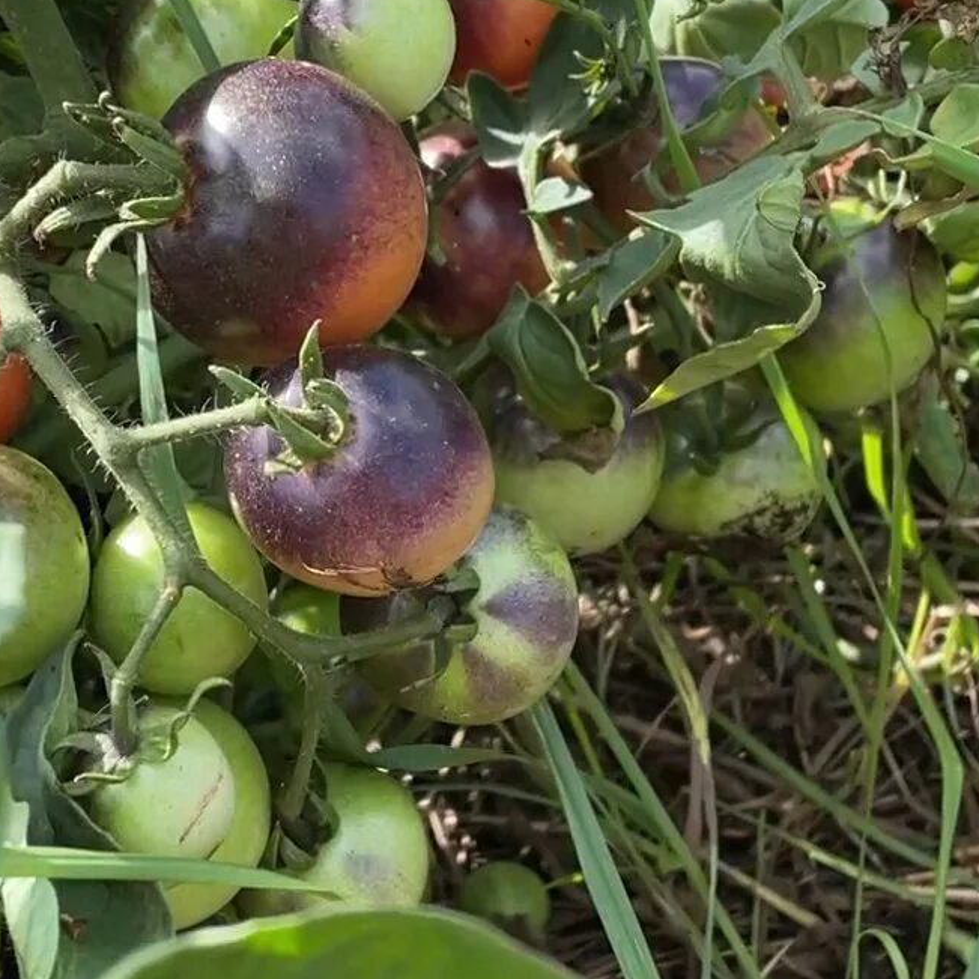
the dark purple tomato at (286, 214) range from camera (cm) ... 43
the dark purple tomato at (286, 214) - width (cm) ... 5
